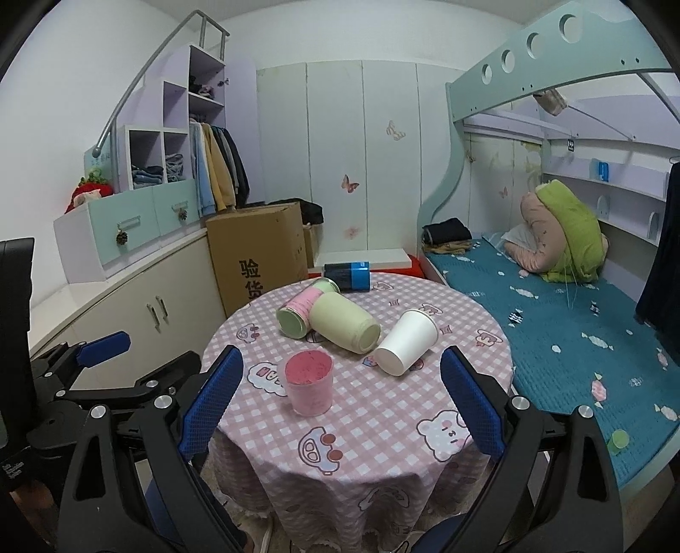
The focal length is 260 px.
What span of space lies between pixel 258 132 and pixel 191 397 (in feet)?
6.21

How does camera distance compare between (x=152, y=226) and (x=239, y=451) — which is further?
(x=152, y=226)

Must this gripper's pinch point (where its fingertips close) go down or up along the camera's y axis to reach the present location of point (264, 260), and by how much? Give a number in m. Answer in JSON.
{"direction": "up", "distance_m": 0.114}

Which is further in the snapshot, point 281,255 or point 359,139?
point 359,139

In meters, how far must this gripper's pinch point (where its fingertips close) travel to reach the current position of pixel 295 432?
0.22

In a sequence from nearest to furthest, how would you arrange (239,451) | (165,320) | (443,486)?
(239,451), (443,486), (165,320)

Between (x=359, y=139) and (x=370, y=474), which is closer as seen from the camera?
(x=370, y=474)

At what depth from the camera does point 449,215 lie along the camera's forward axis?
1.80 m

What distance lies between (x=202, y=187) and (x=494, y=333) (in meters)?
1.44

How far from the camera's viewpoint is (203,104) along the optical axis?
1287mm

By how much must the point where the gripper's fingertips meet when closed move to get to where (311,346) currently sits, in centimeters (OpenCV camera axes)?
(-5.0, 8.5, 31.3)

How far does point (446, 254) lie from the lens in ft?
5.26

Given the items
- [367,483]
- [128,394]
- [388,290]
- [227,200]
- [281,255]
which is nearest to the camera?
[128,394]

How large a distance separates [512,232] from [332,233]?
128.6 cm

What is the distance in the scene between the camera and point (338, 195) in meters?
1.80

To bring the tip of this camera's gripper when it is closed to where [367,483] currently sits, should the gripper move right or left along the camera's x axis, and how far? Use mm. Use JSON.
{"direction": "right", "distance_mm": 29}

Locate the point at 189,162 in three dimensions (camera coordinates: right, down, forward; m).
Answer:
(-0.832, -0.632, 1.185)

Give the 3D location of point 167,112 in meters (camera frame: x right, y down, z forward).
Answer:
(-0.997, -0.951, 1.056)

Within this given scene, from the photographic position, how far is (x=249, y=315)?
0.56 metres

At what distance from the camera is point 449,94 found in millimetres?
1425

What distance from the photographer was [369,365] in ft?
1.27

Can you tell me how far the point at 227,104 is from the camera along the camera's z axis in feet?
4.79

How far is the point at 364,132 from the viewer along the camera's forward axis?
162.0 centimetres

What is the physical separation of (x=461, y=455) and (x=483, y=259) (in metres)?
1.52

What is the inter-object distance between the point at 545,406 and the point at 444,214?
5.124ft

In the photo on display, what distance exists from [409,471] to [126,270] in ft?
3.40

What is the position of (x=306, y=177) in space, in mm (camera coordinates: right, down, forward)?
(-234, -701, 1759)
